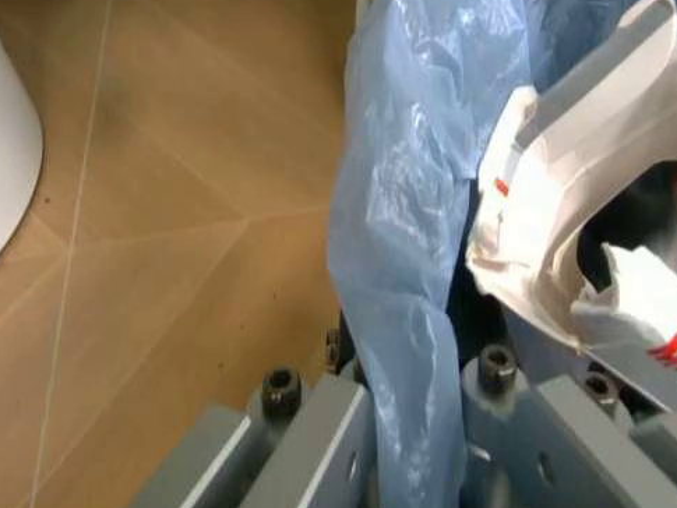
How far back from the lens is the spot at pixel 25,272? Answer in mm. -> 526 mm
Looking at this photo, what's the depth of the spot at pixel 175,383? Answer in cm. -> 47.1 cm
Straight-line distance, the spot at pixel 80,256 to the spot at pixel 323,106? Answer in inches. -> 12.9 in
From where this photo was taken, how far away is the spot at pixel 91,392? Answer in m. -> 0.469 m
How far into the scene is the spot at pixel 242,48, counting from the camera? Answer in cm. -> 68.1 cm
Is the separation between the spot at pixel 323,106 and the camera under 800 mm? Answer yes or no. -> Yes
